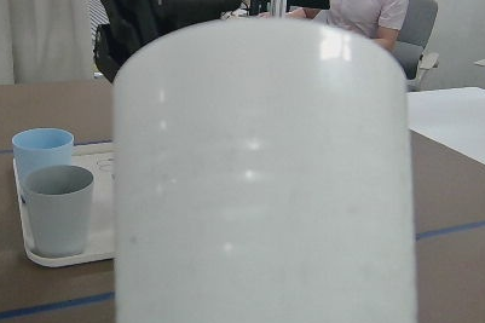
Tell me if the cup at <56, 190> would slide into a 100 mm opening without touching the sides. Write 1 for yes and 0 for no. 1
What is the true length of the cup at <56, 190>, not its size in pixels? 100 mm
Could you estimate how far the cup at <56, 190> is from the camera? 638 mm
